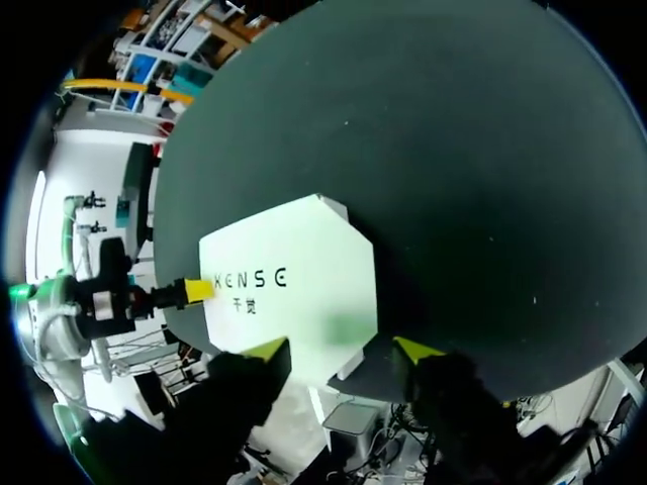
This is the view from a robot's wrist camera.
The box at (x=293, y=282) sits 16.1 centimeters from the camera.
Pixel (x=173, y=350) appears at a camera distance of 126.5 centimeters.
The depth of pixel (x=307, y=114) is 19.8 centimeters.
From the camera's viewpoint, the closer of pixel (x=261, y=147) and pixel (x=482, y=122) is pixel (x=482, y=122).
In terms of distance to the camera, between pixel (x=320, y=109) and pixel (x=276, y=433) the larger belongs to pixel (x=276, y=433).
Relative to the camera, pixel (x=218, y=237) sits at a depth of 21.5 centimeters.
